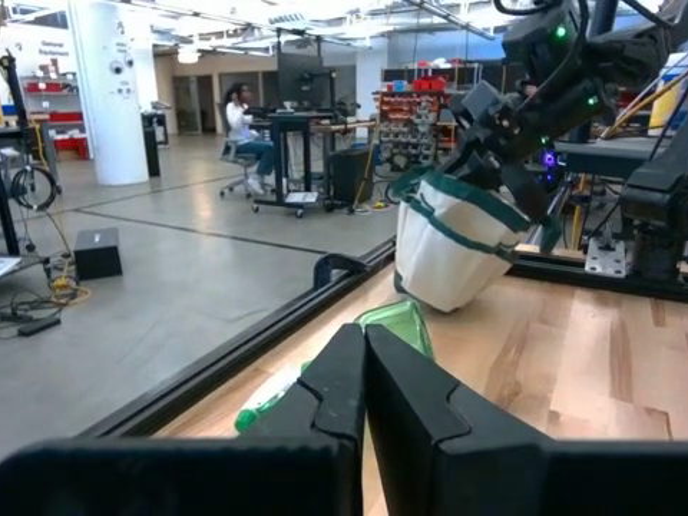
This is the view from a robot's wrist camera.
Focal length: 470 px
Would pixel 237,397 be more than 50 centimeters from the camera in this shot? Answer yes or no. no
